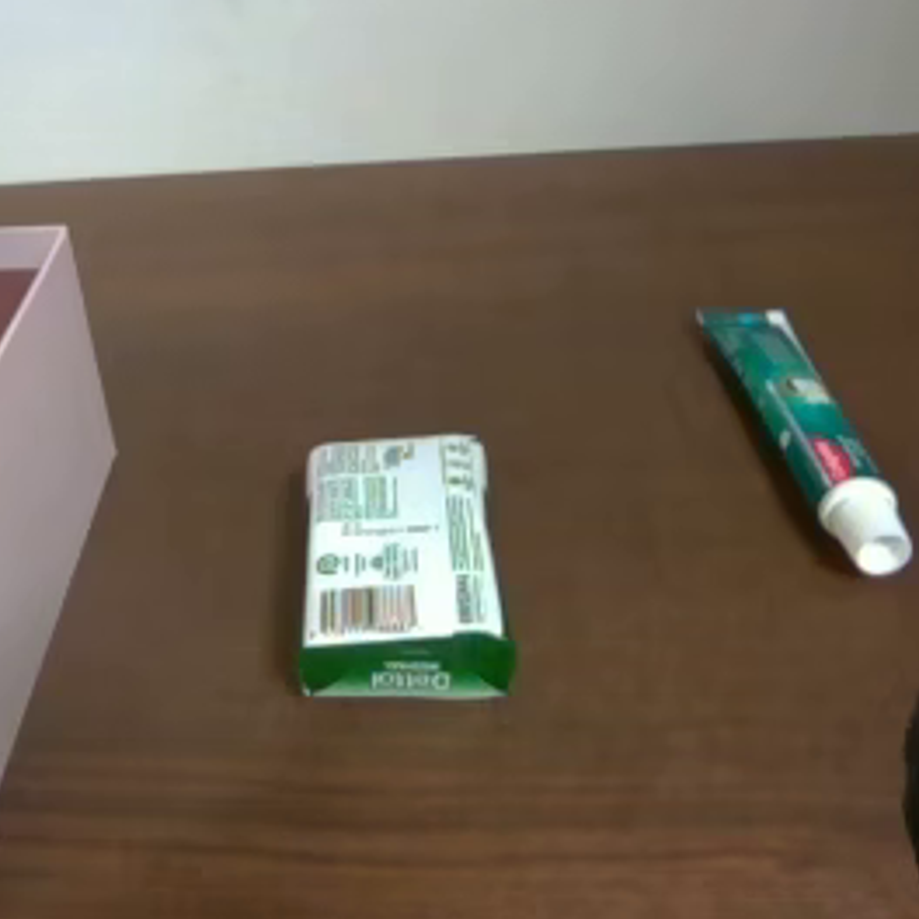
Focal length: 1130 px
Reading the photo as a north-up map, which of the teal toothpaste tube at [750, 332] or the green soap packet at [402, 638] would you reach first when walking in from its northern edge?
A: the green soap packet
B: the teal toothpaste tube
B
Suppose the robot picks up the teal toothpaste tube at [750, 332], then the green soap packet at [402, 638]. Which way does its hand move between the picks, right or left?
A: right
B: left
B
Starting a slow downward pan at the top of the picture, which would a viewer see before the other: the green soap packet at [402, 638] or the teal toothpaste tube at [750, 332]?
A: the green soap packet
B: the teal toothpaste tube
B
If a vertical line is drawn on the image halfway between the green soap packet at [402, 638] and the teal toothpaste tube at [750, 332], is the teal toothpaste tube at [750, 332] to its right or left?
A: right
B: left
A
